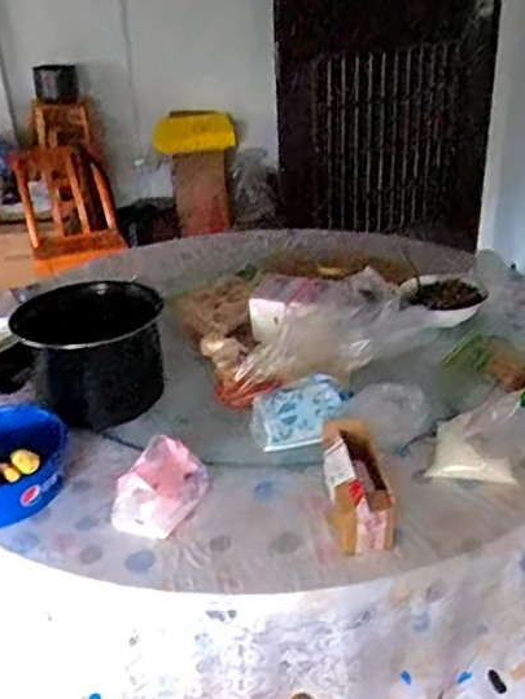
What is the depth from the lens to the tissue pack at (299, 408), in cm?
111.4
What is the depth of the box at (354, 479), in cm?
100.1
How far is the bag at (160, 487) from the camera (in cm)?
101.1
